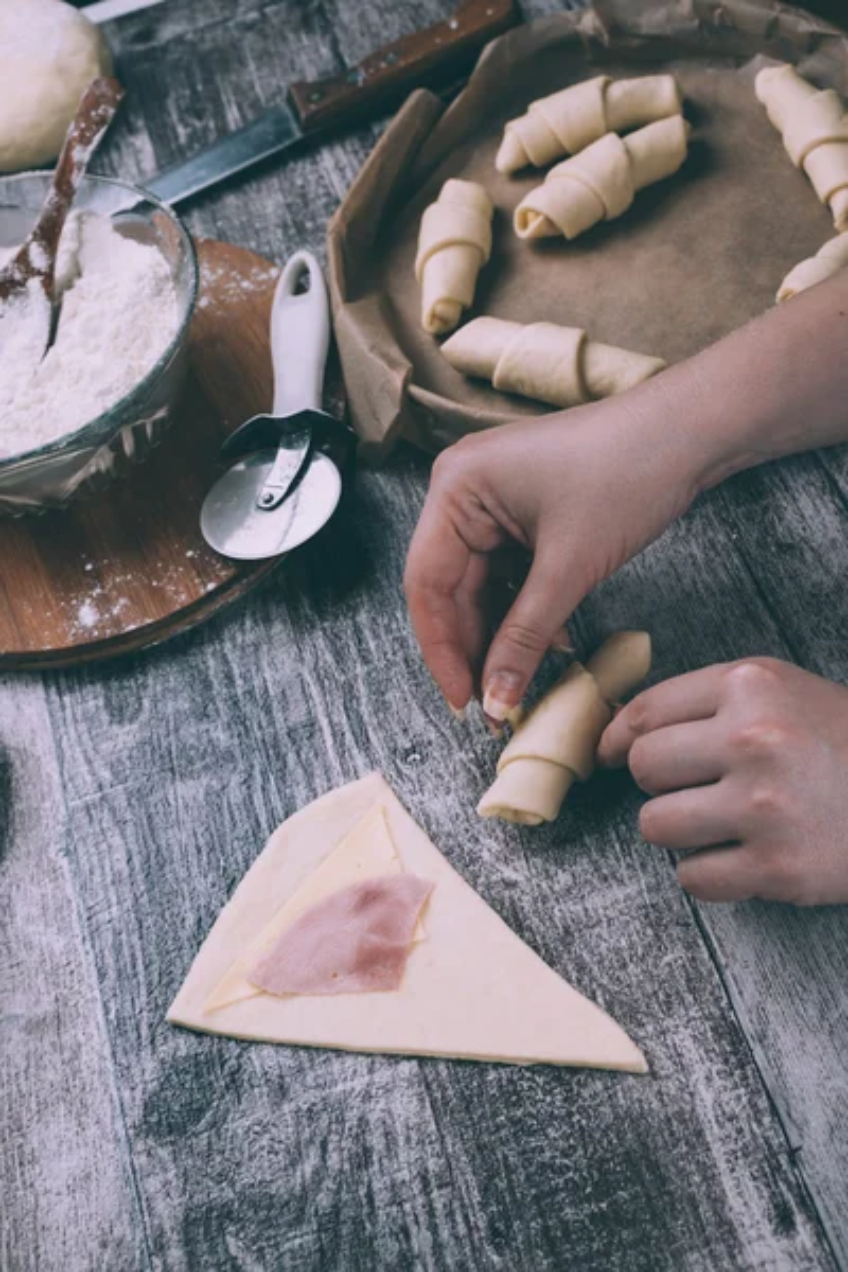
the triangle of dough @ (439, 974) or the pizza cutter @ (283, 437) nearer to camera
the triangle of dough
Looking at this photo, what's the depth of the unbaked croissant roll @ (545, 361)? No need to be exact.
75 centimetres
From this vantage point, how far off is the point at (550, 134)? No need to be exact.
84 centimetres
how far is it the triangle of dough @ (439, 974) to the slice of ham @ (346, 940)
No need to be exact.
4 centimetres
